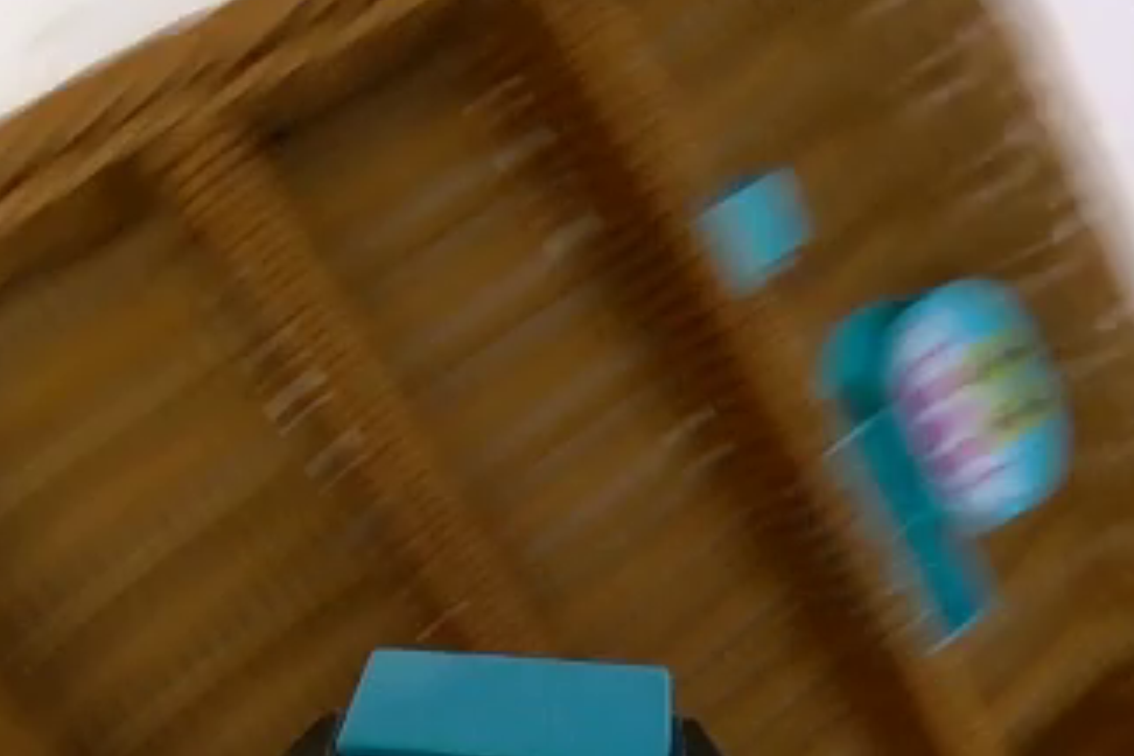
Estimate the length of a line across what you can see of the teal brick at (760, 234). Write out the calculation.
Real size ≈ 2.4 cm
Edge pixels: (736, 184), (779, 271)
Size in the image = √((779 - 736)² + (271 - 184)²) = 97 px
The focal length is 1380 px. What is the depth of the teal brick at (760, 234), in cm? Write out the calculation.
Distance from the camera = focal length · real size / size in the image = 1380 · 2.4 / 97 = 34.1 cm
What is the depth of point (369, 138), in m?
0.32
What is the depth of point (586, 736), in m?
0.13
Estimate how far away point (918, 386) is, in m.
0.35
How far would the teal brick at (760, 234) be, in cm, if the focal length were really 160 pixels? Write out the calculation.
Distance from the camera = focal length · real size / size in the image = 160 · 2.4 / 97 = 4.0 cm
